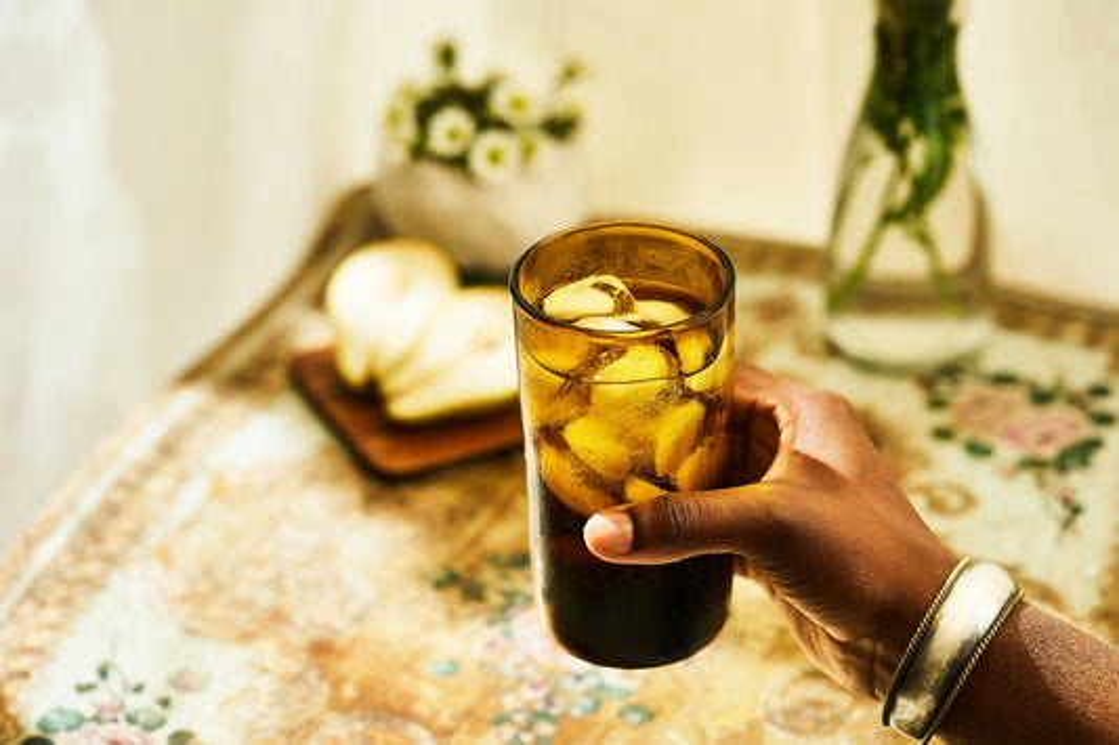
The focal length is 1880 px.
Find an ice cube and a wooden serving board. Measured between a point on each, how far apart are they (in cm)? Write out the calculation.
Ice cube: pixel (588, 299), depth ≈ 62.2 cm
Wooden serving board: pixel (391, 435), depth ≈ 86.5 cm
Offset across the image ≈ 10.2 cm
Depth offset = 86.5 - 62.2 = 24.3 cm
Straight-line distance = √(offset across the image² + depth offset²) = √(10.2² + 24.3²) = 26.4 cm
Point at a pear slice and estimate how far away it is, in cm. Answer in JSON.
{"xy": [385, 303], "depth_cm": 89.2}
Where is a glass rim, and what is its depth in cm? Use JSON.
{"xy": [626, 225], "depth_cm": 64.5}
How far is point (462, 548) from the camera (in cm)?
80.1
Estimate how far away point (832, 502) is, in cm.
64.2
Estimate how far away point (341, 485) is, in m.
0.845
